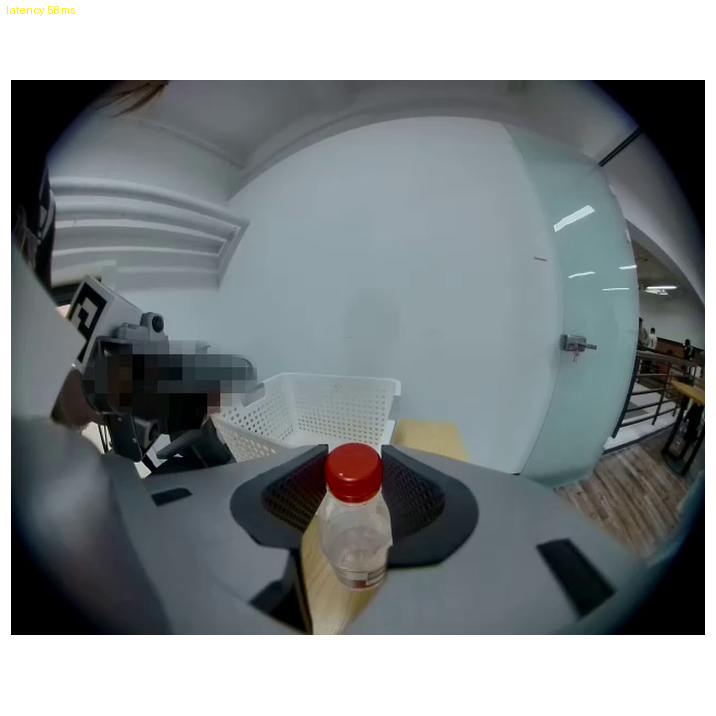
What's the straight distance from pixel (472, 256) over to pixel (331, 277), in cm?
73.0 cm.
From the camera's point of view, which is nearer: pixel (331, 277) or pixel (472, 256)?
Pixel (472, 256).
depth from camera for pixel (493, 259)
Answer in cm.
56.8 cm.
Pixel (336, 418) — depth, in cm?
46.4 cm.
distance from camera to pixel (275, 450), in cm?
19.9 cm.
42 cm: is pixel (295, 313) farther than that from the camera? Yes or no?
Yes.
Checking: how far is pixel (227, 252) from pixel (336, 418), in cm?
166.5 cm.
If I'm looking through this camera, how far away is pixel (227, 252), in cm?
106.4 cm.
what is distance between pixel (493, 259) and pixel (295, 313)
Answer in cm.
112.4 cm.
